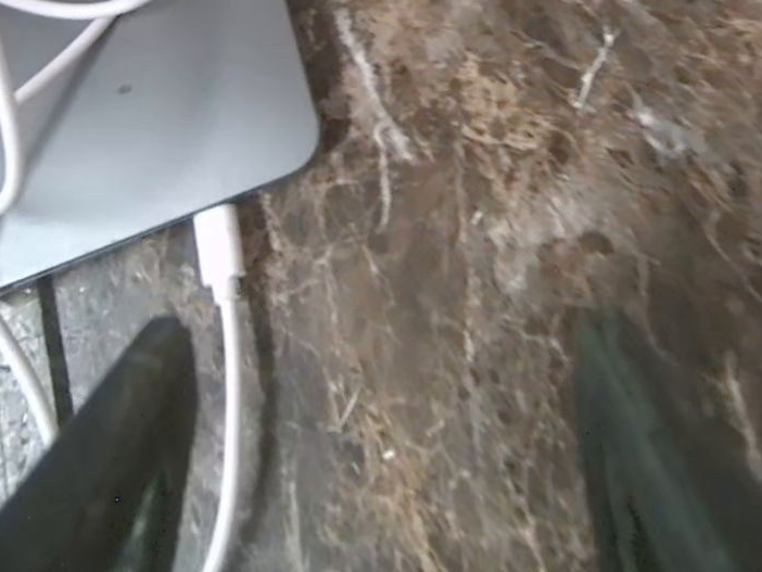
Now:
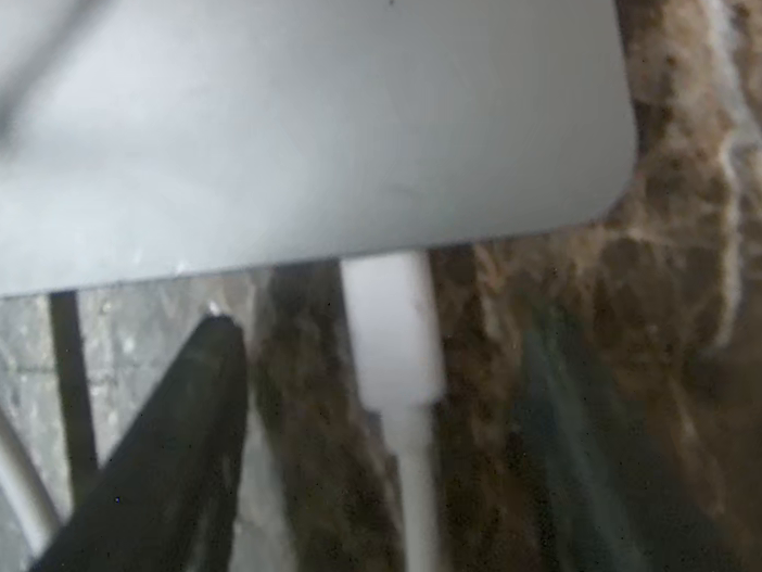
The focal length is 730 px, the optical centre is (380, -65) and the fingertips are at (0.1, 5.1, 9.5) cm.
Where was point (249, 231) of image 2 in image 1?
[148, 212]
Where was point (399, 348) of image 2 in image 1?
[220, 251]
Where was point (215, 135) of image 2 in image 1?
[127, 170]
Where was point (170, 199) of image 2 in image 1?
[107, 206]
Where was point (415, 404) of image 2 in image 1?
[228, 277]
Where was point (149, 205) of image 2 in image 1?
[96, 212]
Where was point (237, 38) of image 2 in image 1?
[133, 123]
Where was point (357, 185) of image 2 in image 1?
[196, 176]
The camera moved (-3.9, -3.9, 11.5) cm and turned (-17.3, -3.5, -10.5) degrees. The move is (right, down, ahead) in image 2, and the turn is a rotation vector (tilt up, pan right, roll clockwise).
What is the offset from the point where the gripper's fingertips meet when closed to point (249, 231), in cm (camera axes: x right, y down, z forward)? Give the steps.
Same point in image 1: (148, 212)
Lens distortion: small
Without the rotation = (148, 212) rotated by (17.3, 3.5, 10.5) degrees = (184, -61)
Disparity in y = -61 - 231 = -292 px
Pixels from centre = -61 - (-65) = 4 px
Depth = (focal length × move down - pixels from centre × move ahead) / disparity = (730 × (-3.9) - 4 × 11.5) / (-292) = (-2847 - 46) / (-292) = -2893 / (-292) = 9.9 cm
Right of the camera ≈ -1.8 cm
Down from the camera ≈ 3.8 cm
From the fingertips = (right, down, depth) - fingertips = (-1.8, 3.8, 9.9) - (0.1, 5.1, 9.5) = (-1.9, -1.3, 0.4) cm
Would the fingertips close on that exact spot? maybe
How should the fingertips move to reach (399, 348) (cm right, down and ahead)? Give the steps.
Same point in image 1: (220, 251)
Lens distortion: small
Without the rotation = (220, 251) rotated by (17.3, 3.5, 10.5) degrees = (245, -15)
Disparity in y = -15 - 348 = -363 px
Pixels from centre = -15 - (-65) = 50 px
Depth = (focal length × move down - pixels from centre × move ahead) / disparity = (730 × (-3.9) - 50 × 11.5) / (-363) = (-2847 - 575) / (-363) = -3422 / (-363) = 9.4 cm
Right of the camera ≈ 0.2 cm
Down from the camera ≈ 5.0 cm
From the fingertips = (right, down, depth) - fingertips = (0.2, 5.0, 9.4) - (0.1, 5.1, 9.5) = (0.1, -0.1, -0.1) cm
Would the fingertips close on that exact spot? yes
